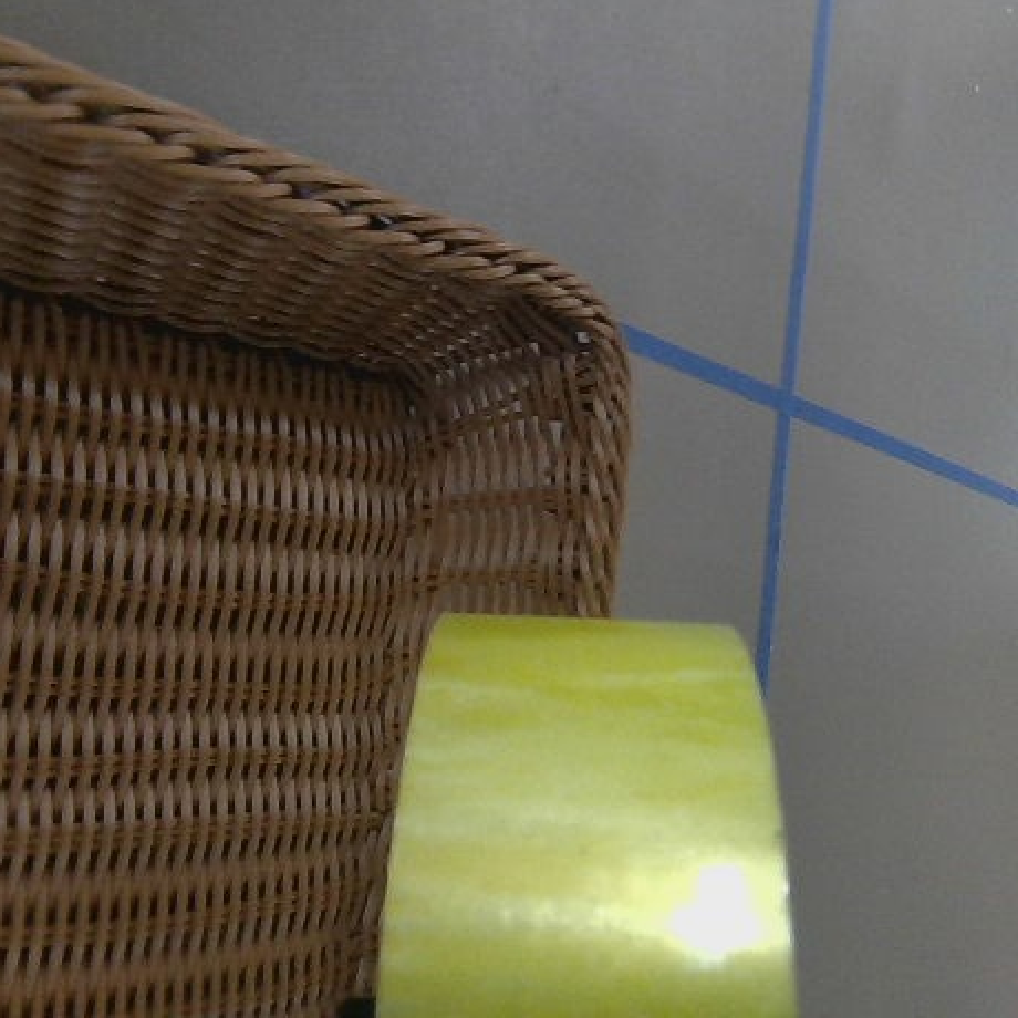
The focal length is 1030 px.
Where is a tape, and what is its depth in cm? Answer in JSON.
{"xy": [587, 864], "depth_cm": 13.6}
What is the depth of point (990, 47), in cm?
62.8
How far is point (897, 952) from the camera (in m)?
0.544
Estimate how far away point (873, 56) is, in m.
0.541
